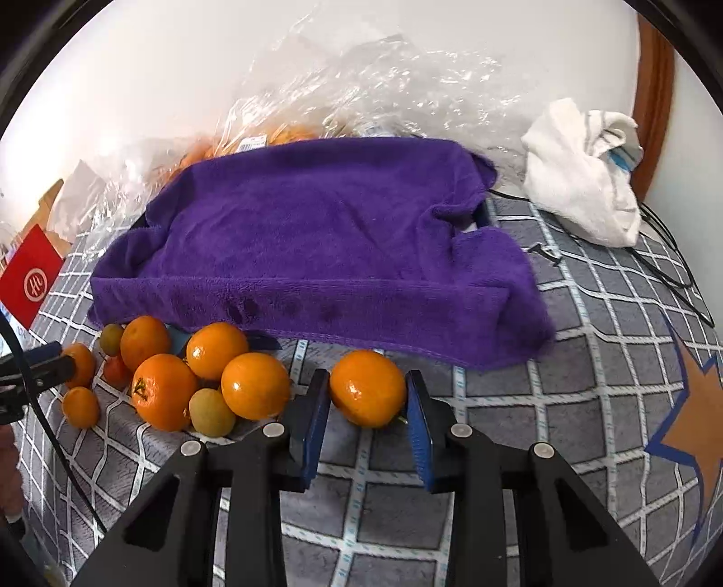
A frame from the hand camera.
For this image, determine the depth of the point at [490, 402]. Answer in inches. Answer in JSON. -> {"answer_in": 4.7}
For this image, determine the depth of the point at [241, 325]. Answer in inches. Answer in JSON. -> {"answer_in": 5.9}
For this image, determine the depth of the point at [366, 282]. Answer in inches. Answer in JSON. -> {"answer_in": 5.0}
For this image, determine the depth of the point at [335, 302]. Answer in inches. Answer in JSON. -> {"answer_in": 5.2}
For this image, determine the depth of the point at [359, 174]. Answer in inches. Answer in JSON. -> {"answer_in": 10.1}
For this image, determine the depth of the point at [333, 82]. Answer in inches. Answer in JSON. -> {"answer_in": 11.6}
